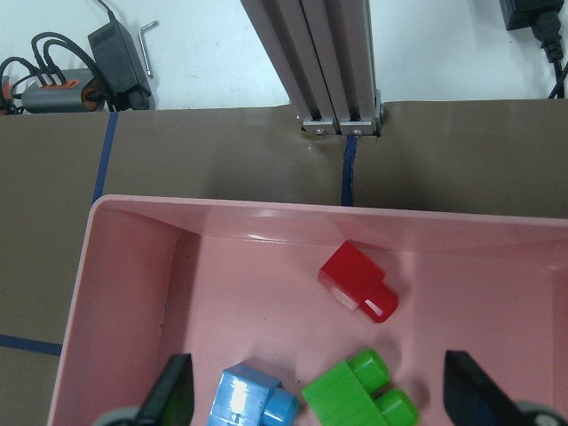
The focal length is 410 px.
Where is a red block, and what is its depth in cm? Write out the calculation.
Location: (350, 274)
Opposite edges: (330, 257), (391, 312)
Span in pixels = sqrt((391 - 330)^2 + (312 - 257)^2) = 82 px
True span: about 6.0 cm
Distance from the camera = focal length * true span / span in pixels = 410 * 6.0 / 82 = 30.0 cm
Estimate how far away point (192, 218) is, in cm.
30.5
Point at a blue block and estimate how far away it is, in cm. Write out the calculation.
Location: (251, 398)
Opposite edges: (216, 394), (291, 394)
Span in pixels = 291 - 216 = 75 px
True span: about 5.5 cm
Distance from the camera = focal length * true span / span in pixels = 410 * 5.5 / 75 = 30.1 cm
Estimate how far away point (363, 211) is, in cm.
23.3
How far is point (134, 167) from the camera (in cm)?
40.6
